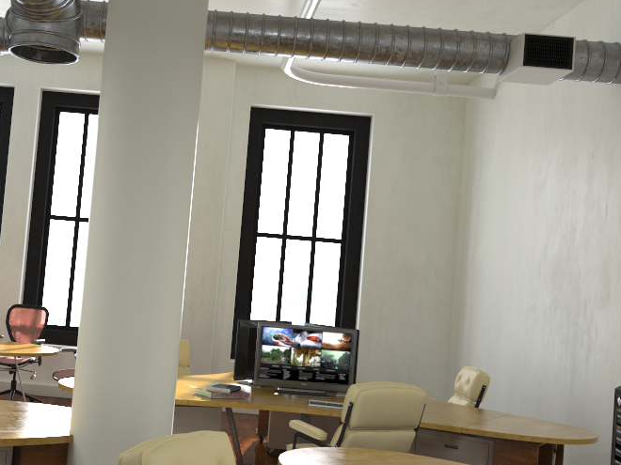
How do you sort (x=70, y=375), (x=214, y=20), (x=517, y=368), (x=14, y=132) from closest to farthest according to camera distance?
(x=214, y=20)
(x=70, y=375)
(x=517, y=368)
(x=14, y=132)

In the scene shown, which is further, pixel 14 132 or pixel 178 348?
pixel 14 132

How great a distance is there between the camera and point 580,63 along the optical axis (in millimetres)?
7054

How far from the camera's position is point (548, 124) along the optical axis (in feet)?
28.4

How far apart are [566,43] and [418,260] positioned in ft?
15.0

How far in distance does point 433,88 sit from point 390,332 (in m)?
3.08

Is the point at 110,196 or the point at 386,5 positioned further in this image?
the point at 386,5

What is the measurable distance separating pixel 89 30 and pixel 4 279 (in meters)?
4.78

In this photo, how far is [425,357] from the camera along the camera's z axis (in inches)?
430

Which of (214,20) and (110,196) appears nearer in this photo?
(110,196)

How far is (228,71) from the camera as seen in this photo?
10.6 meters

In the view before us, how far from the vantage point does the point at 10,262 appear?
33.5 ft

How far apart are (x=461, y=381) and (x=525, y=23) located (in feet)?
12.0

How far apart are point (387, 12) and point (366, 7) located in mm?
240

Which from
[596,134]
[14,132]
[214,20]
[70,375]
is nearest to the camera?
[214,20]

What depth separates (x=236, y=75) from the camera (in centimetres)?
1080

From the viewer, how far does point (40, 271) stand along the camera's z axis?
416 inches

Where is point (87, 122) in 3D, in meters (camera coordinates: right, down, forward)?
(-2.94, -1.47, 10.78)

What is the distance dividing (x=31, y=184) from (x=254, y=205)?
2909 millimetres

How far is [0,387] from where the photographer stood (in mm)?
10035

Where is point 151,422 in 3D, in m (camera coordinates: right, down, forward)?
(-0.76, 0.92, 3.96)

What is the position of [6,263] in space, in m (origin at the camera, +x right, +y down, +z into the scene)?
(-3.87, 0.39, 10.20)

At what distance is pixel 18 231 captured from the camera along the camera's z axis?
33.6 ft
